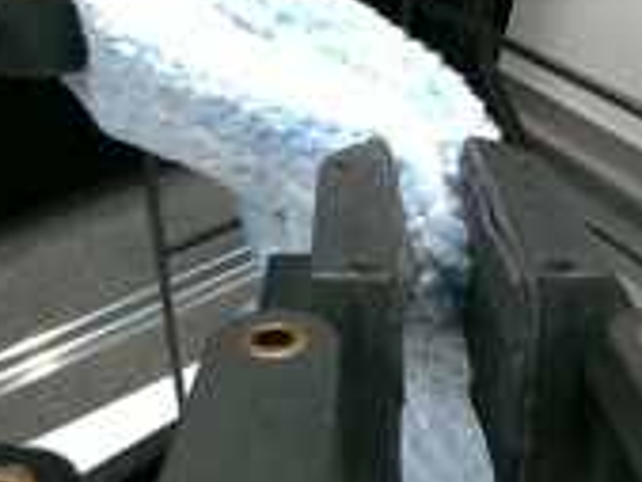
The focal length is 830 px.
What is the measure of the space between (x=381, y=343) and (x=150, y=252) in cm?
158.4

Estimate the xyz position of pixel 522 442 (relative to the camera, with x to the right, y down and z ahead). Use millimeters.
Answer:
(19, 19, 80)

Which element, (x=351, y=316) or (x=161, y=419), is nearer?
(x=351, y=316)

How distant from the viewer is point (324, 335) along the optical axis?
0.224 ft

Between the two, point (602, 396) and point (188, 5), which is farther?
point (188, 5)

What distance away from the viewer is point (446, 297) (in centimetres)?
10.0

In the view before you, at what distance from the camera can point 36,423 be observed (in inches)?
52.61

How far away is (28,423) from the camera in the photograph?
133.6 centimetres

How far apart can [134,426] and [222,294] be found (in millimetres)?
1049

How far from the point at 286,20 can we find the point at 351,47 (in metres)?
0.017

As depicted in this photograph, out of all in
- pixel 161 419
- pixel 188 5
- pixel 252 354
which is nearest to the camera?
pixel 252 354

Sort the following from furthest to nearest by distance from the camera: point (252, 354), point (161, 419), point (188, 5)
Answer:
point (161, 419) → point (188, 5) → point (252, 354)

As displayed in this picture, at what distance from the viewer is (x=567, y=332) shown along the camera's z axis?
7.4 cm

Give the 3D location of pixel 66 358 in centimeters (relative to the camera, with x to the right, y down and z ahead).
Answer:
(-42.3, 19.3, 142.5)

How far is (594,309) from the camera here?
0.243 ft

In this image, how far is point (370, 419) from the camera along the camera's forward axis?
3.09 inches

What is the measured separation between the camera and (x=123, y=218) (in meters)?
1.700

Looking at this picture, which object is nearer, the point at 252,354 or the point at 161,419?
the point at 252,354

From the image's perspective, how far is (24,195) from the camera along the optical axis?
1.573 m

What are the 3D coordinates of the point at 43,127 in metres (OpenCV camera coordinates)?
(-0.490, -0.204, 1.472)

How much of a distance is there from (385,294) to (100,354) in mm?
1425

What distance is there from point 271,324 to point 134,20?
0.354 feet

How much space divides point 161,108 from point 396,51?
1.95 inches
